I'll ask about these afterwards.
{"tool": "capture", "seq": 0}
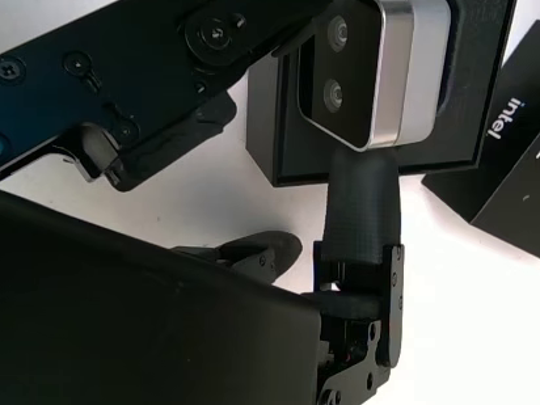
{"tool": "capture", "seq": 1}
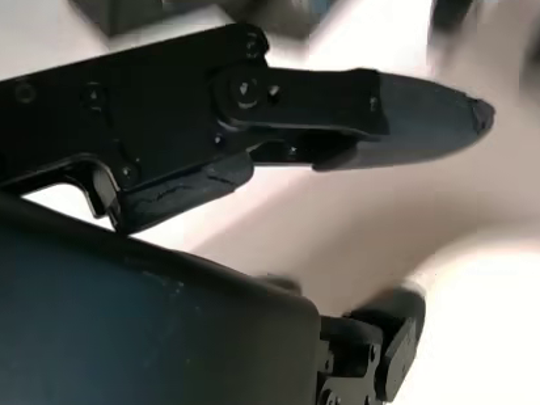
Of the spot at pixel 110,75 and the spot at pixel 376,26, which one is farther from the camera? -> spot at pixel 376,26
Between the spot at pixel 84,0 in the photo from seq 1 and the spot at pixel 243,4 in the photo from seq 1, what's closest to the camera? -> spot at pixel 84,0 in the photo from seq 1
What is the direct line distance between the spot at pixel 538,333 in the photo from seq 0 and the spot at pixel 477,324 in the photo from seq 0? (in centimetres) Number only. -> 5.8
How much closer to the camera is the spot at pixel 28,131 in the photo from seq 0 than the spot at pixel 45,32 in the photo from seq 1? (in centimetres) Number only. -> 17.3
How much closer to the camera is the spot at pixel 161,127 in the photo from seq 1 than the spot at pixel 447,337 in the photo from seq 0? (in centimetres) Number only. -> 22.4
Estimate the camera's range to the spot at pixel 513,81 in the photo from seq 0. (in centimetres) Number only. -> 22.5
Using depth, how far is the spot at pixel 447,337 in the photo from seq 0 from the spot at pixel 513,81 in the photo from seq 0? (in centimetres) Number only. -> 15.5
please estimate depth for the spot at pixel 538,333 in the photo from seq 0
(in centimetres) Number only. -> 33.4
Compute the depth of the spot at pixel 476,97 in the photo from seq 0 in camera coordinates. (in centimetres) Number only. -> 18.5
